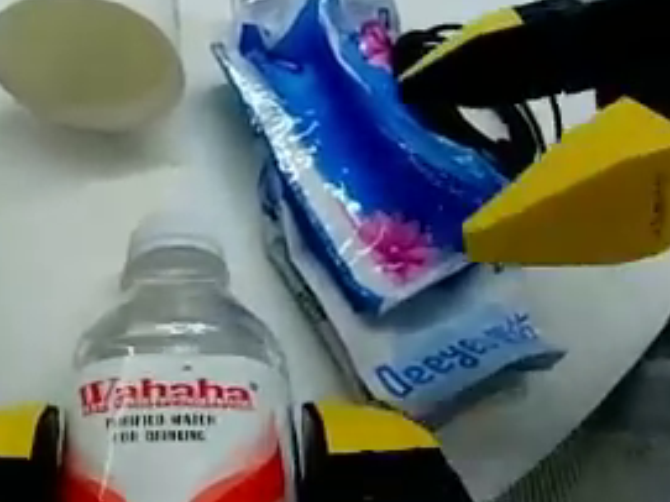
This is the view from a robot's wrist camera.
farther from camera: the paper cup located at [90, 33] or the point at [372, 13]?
The point at [372, 13].
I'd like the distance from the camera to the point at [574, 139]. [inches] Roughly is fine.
Approx. 4 inches.
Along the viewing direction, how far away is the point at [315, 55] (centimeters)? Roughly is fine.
Approx. 21 centimeters.
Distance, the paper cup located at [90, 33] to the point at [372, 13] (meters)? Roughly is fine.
Approx. 0.16 meters.
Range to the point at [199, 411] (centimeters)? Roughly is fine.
Approx. 9 centimeters.
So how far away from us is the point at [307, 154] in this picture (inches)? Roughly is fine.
Approx. 8 inches.
